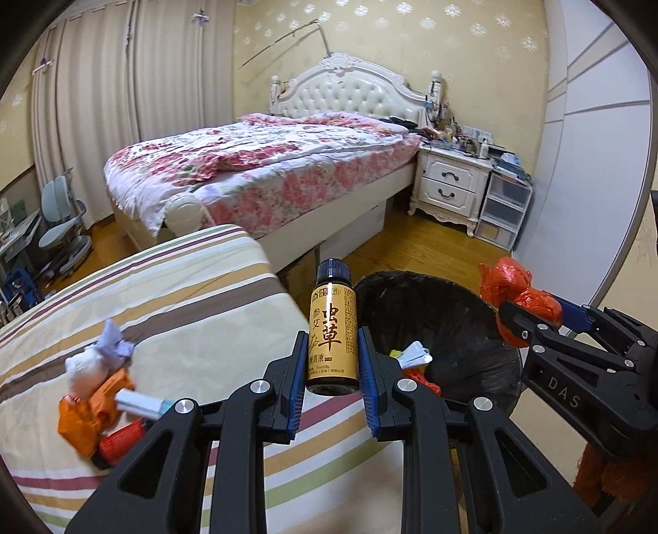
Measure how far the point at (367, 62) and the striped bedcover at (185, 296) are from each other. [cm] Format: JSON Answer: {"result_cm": 237.6}
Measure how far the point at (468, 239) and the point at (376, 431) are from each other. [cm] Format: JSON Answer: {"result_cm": 184.1}
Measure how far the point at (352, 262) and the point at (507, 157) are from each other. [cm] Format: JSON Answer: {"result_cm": 128.1}
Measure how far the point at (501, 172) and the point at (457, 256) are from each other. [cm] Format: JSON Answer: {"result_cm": 65.3}
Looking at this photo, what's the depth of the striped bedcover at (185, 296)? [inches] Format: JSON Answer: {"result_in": 9.4}
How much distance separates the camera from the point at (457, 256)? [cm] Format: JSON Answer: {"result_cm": 143.7}
